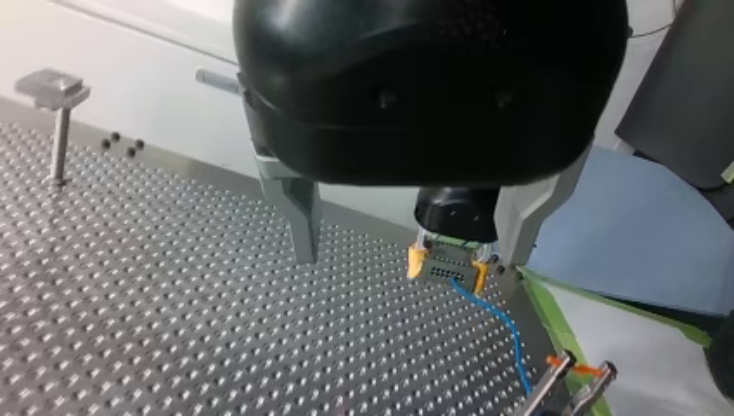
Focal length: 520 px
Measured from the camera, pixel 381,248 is 65.6 centimetres away.
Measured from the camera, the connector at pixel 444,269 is 42.6 centimetres away.
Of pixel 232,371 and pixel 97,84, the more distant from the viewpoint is pixel 97,84.
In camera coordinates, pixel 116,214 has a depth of 51.7 centimetres.
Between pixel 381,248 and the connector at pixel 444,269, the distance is 23.5 centimetres.
